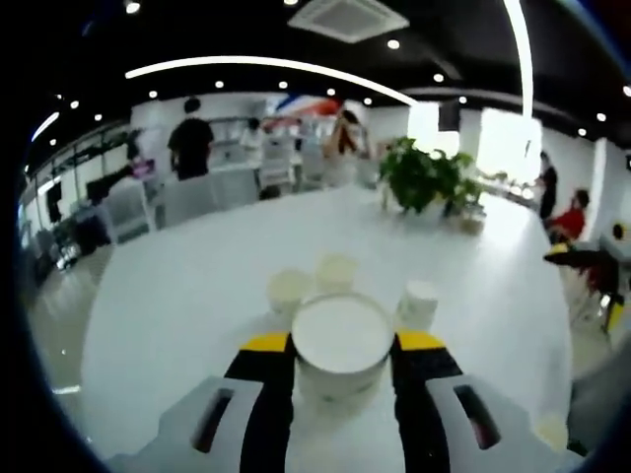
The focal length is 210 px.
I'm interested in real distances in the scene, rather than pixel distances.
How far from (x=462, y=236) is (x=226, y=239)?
783 millimetres

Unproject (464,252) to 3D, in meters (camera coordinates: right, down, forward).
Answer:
(0.378, 0.032, 0.536)

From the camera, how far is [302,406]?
190 mm

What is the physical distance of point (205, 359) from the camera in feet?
0.747

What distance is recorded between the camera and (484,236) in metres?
0.646

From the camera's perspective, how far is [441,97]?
13.391 feet

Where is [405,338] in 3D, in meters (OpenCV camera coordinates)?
(0.034, 0.047, 0.091)

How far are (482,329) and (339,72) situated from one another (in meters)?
4.458

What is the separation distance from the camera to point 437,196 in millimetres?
645

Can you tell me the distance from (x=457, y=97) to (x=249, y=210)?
569.2 centimetres

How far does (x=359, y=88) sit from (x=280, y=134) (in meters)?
3.028

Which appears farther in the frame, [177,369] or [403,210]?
[403,210]

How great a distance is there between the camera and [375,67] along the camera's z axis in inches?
130.24

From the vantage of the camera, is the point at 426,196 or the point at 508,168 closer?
the point at 426,196

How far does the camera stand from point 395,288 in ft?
1.320

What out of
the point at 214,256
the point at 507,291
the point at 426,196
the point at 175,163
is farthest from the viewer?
the point at 175,163

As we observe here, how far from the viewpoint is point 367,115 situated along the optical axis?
19.131 feet
